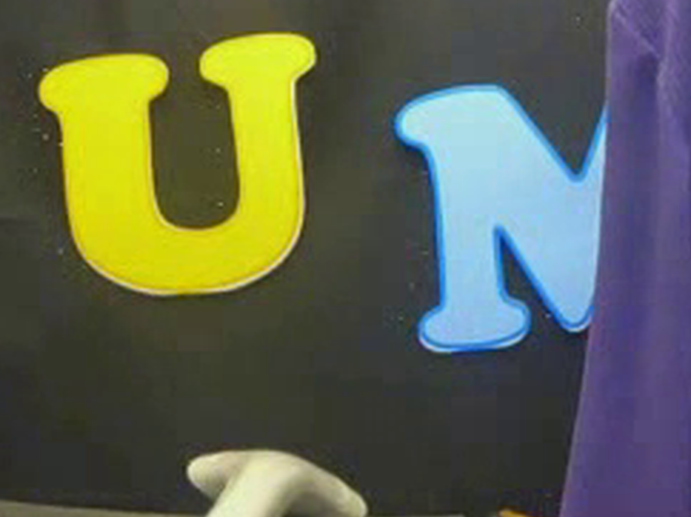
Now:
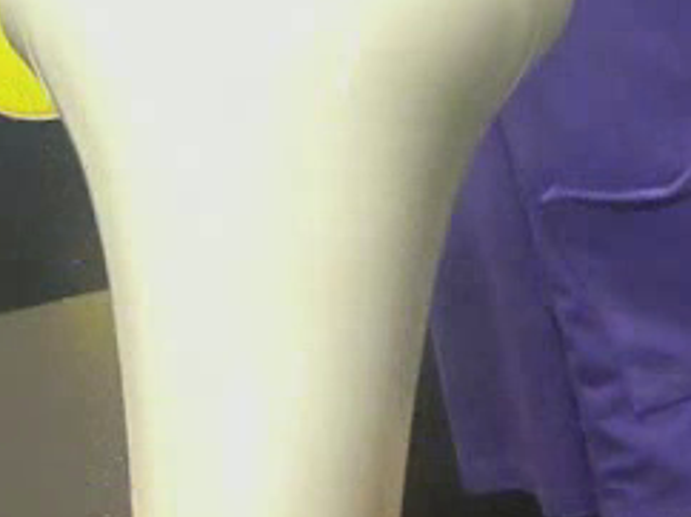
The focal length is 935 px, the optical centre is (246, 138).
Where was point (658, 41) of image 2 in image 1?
out of view
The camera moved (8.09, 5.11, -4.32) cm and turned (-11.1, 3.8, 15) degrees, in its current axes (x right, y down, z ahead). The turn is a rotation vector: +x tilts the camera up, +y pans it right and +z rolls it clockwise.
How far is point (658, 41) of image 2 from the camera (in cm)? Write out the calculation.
Same point in image 1: out of view, so can't triangulate
Depth by eye ≈ 40.6 cm
